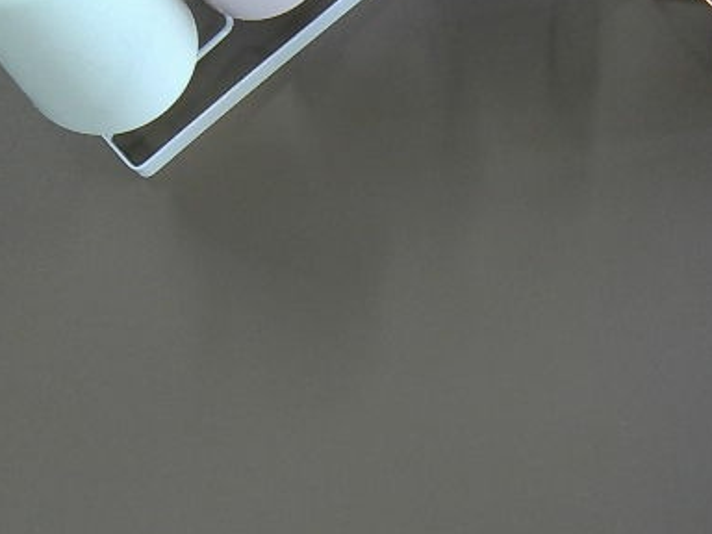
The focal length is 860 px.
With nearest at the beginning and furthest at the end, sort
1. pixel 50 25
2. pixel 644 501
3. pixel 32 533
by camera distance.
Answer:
pixel 50 25 < pixel 644 501 < pixel 32 533

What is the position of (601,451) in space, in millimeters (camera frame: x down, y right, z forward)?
(89, 118, 402)

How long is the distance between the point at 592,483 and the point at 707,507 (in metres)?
0.06

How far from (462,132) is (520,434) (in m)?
0.15

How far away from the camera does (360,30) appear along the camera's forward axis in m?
0.45

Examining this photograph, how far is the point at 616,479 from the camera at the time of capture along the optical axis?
0.40 meters

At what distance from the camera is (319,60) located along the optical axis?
17.73 inches

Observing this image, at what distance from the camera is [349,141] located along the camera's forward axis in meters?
0.44

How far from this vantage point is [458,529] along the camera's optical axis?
402mm

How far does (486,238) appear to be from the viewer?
42.6 cm

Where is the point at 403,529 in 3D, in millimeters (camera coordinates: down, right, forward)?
(125, 22, 405)

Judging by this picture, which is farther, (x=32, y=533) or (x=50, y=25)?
(x=32, y=533)

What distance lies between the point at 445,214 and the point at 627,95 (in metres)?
0.11

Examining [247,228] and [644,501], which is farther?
[247,228]

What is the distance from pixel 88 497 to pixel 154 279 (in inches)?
4.35

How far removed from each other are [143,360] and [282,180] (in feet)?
0.37

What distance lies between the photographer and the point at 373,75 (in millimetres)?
446

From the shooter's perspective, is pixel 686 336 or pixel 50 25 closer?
pixel 50 25

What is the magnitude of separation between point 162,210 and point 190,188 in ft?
0.06

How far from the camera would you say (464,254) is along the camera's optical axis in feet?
1.40

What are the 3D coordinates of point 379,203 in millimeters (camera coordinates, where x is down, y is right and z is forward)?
(-32, 12, 434)

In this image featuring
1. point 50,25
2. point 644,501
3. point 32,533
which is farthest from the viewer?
point 32,533

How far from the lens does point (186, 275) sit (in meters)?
0.44
